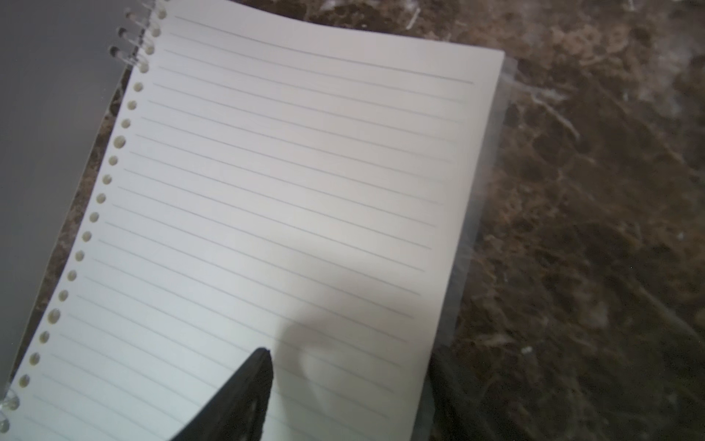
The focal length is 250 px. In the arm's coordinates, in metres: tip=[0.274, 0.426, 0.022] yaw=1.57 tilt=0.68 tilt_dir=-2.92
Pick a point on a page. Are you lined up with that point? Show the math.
Page: at (273, 222)
Going straight down, the gripper lands at: (354, 354)
Gap right in the image: about -0.036 m
Gap up in the image: about 0.051 m
Image right, in the arm's axes = (cos(yaw), sin(yaw)) = (cos(1.57), sin(1.57)) = (0.001, 1.000)
Image up, in the arm's axes = (-sin(yaw), cos(yaw)) = (-1.000, 0.001)
Move = gap right * image right + gap up * image up = -0.036 * (0.001, 1.000) + 0.051 * (-1.000, 0.001) = (-0.051, -0.036) m
New position = tip + move = (0.274, 0.426) + (-0.051, -0.036) = (0.223, 0.390) m
Distance to move = sqrt((-0.051)^2 + (-0.036)^2) = 0.062 m
Lined up (within 0.02 m)? 0.062 >= 0.02, so no
